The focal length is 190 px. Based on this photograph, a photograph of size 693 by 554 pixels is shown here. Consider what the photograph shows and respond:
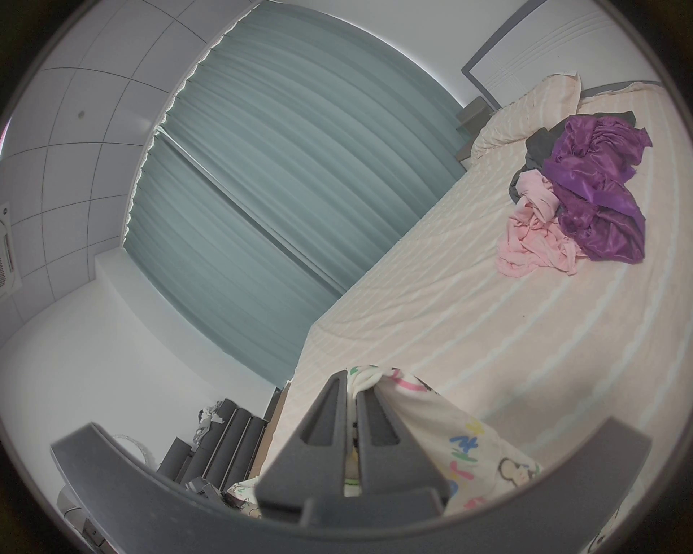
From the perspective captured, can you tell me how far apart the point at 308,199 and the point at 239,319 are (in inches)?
54.89

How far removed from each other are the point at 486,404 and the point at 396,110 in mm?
1637

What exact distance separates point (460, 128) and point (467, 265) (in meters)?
1.427

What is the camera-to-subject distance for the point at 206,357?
1734 mm

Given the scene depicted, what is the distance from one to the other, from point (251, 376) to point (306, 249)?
1.757 metres

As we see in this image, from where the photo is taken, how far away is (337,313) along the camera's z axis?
1044mm

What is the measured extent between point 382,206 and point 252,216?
1007 mm

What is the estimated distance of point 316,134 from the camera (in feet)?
3.687

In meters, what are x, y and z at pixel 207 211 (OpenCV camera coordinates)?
(-1.223, -0.579, 1.359)

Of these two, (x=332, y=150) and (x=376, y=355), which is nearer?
(x=376, y=355)

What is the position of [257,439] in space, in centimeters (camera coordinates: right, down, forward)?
(-89.9, 164.3, 141.1)

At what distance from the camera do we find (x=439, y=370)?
308 mm

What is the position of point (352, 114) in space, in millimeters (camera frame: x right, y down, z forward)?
(46, -1151, 1060)

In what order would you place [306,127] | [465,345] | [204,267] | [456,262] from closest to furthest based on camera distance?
[465,345], [456,262], [306,127], [204,267]

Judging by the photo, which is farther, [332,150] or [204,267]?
[204,267]

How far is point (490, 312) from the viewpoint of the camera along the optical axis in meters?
0.294

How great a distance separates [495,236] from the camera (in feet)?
1.313

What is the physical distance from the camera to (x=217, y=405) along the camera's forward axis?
1.506 metres

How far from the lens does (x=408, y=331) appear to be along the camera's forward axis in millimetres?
464

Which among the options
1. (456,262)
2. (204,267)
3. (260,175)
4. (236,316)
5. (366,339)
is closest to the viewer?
(456,262)

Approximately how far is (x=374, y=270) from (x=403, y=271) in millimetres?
329

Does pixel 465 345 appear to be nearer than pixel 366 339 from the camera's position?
Yes

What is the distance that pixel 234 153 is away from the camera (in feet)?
3.858
